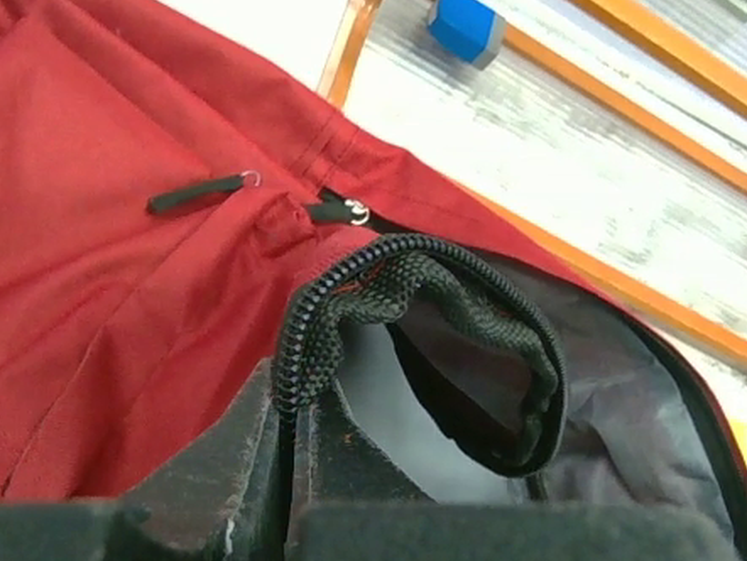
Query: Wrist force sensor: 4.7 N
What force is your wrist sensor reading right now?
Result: 4.7 N
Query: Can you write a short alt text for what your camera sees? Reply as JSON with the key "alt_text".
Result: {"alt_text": "A gripper holding the zippered edge of an open fabric bag or similar item on a light surface"}
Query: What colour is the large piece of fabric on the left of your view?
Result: The large piece of fabric on the left is red.
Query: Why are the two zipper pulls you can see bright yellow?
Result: The two zipper pulls aren't bright yellow; they look black or very dark.
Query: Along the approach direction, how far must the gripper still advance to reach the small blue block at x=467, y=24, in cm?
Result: Ignoring sideways offset, the small blue block at x=467, y=24 is ahead of the fingertips along the gripper's axis by 39.0 centimeters.
